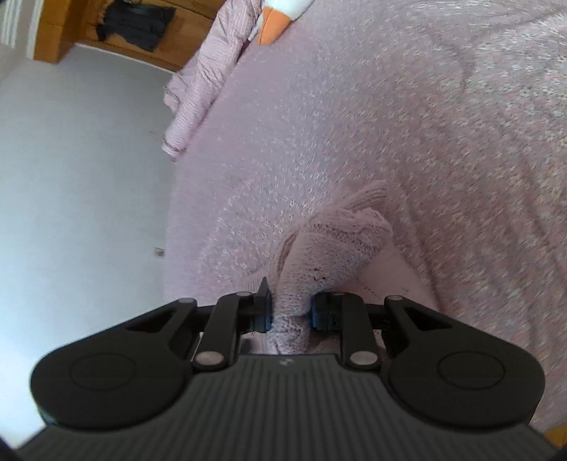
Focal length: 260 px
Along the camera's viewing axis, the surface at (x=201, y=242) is 67 centimetres out.
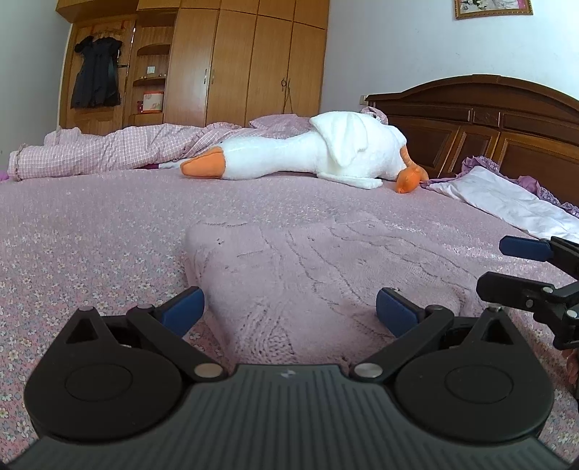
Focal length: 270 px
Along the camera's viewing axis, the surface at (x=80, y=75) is 204 centimetres out.
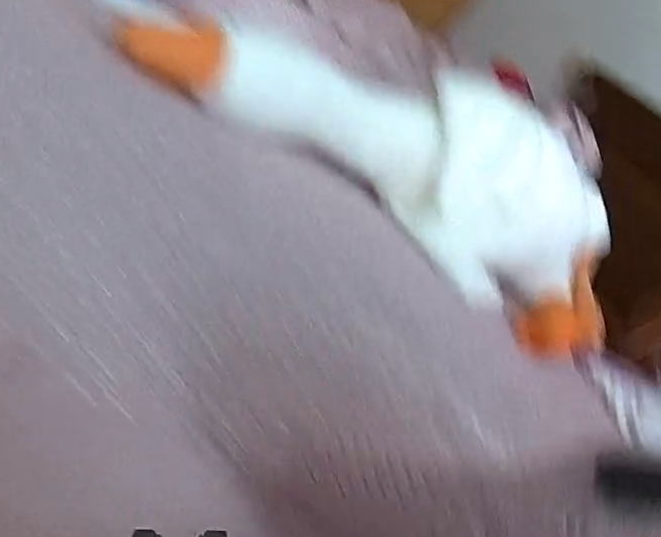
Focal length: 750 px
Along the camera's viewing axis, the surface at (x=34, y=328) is 33 centimetres out.
